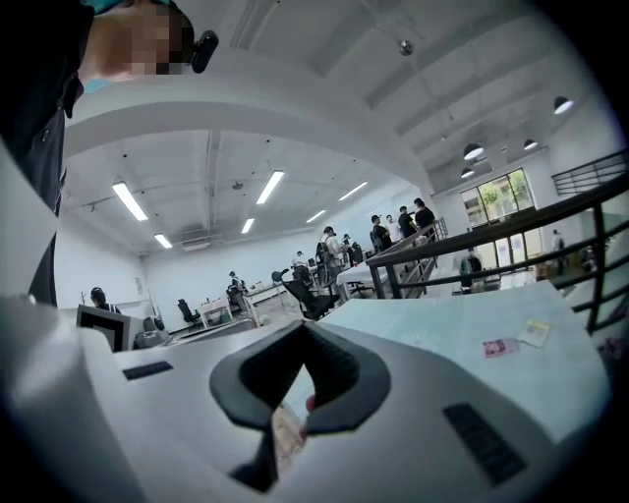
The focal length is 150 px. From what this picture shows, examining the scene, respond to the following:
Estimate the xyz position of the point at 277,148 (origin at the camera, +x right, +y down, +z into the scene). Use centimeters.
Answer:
(-63.1, -215.9, 275.8)

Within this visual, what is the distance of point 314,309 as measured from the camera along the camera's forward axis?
6.626 ft

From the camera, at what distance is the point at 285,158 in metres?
3.14

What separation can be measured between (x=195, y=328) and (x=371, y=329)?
565.2 centimetres

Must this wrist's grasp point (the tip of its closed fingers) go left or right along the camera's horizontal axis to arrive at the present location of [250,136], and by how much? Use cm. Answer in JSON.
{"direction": "left", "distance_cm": 102.2}

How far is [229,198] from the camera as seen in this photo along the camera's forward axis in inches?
150.72

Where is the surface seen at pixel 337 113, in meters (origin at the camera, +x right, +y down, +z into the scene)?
(0.321, -1.467, 1.237)

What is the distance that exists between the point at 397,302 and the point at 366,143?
5.303ft

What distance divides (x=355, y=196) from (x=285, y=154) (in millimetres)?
3151

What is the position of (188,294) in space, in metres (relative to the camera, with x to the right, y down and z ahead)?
(-4.073, 1.488, 4.181)

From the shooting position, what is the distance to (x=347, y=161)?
3943 mm

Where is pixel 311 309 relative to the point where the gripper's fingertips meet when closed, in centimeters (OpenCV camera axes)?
(5.6, 78.1, 190.1)

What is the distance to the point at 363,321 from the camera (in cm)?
72.8

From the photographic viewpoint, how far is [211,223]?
435.5 cm

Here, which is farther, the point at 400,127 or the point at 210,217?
the point at 210,217

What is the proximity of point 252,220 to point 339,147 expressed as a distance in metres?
3.66

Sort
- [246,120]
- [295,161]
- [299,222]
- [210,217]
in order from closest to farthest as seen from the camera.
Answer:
[246,120], [295,161], [210,217], [299,222]

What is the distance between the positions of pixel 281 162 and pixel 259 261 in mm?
3492

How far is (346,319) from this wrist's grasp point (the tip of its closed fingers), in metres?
0.83

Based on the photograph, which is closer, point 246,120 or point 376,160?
point 246,120

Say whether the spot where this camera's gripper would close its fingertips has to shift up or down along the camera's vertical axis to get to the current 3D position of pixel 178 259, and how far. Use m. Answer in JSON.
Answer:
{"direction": "down", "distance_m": 0.261}

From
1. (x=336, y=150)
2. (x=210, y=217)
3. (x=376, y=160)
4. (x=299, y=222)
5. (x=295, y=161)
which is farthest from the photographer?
(x=299, y=222)

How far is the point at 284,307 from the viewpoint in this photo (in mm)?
4219

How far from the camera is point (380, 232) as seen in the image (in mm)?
3140

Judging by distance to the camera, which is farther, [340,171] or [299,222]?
[299,222]

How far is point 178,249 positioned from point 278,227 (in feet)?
12.43

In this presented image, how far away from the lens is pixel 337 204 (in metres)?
5.67
